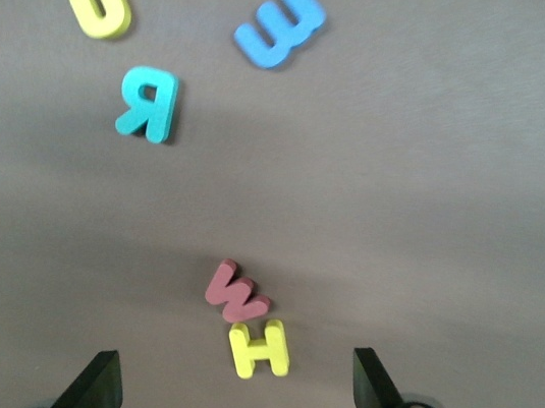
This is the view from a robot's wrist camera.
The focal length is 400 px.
### Checking: how far is the blue m-shaped letter at column 279, row 22 from the spot at column 283, row 107? In mm, please. A rough figure will do.
37 mm

### Depth to the yellow u-shaped letter at column 104, row 25, please. In mm, please. A rough figure will do.
182 mm

### how about the spot at column 8, row 164, is it farther than 120 mm from the camera
Write 1 for yes and 0 for no.
1

